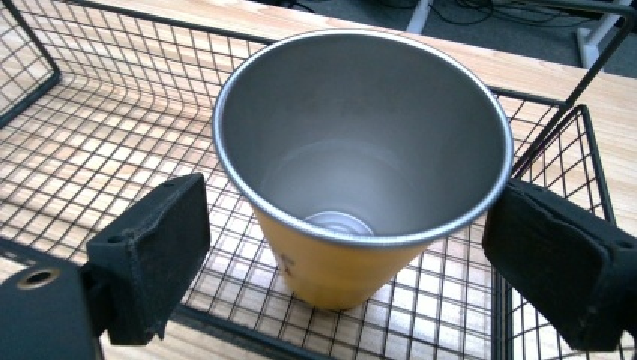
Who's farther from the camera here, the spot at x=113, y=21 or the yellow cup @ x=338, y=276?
Farther: the spot at x=113, y=21
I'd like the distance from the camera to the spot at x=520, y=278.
About 7.5 centimetres.
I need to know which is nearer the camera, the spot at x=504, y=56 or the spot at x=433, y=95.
The spot at x=433, y=95 is closer.
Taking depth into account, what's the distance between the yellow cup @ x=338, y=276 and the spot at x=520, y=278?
It's about 4.9 centimetres.
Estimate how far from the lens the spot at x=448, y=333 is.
It's about 16.7 centimetres away.
